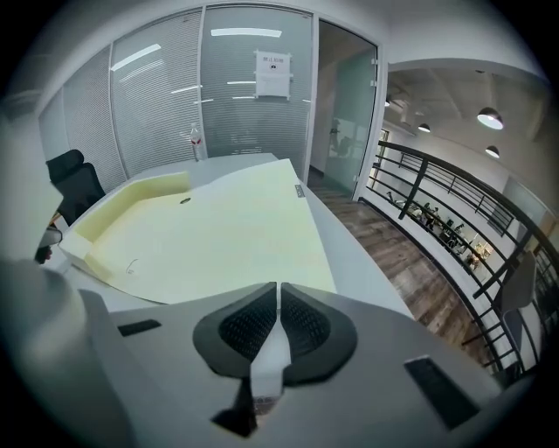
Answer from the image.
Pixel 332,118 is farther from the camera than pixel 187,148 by eighty-three centimetres.
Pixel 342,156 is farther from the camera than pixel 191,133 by one hundred thirty-six centimetres.
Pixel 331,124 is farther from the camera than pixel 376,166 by thirty-four centimetres.
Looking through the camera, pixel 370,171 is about one hundred eighty-two centimetres away.
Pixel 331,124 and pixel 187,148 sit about two hundred thirty-six centimetres from each other.
